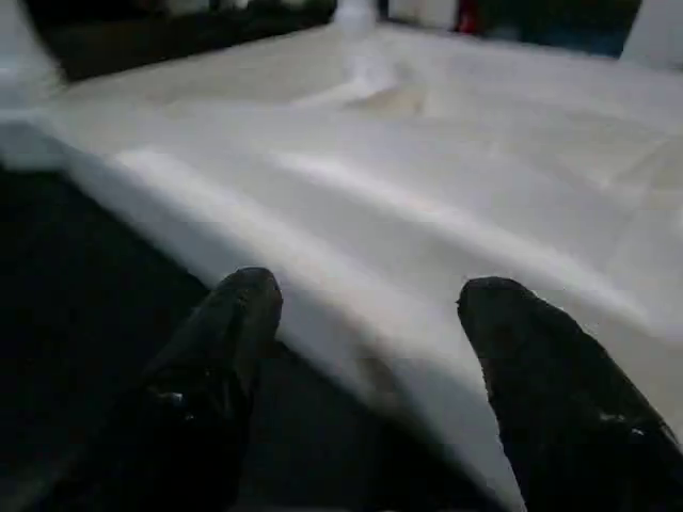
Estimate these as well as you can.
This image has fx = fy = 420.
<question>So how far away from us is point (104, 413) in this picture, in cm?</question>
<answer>approx. 14 cm</answer>
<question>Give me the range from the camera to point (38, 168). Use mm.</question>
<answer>approx. 274 mm</answer>
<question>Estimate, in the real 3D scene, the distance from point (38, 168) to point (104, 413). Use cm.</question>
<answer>approx. 21 cm</answer>
